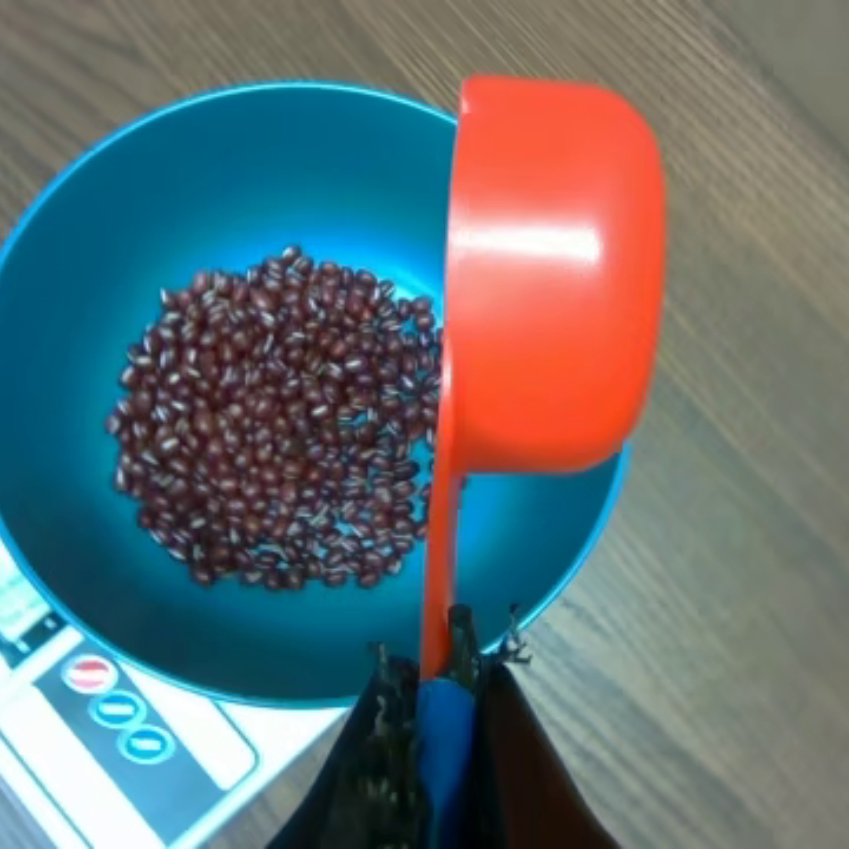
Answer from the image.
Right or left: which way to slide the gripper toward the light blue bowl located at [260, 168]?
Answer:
From what I can see, left.
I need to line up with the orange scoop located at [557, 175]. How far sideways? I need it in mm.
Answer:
About 12 mm to the right.
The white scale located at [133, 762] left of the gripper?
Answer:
Yes
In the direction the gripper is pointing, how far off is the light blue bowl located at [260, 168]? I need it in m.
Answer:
Close to 0.175 m.
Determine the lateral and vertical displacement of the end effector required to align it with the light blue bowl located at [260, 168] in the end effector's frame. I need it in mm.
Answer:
Go 65 mm to the left and 44 mm up.
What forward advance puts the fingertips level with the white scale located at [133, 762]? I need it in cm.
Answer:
Around 10.0 cm to go.
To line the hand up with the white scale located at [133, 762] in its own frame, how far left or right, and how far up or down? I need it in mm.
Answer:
Aligning the claw with the white scale located at [133, 762] in gripper coordinates takes 105 mm to the left and 126 mm down.
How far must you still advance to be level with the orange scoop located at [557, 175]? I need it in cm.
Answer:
Close to 3.1 cm.
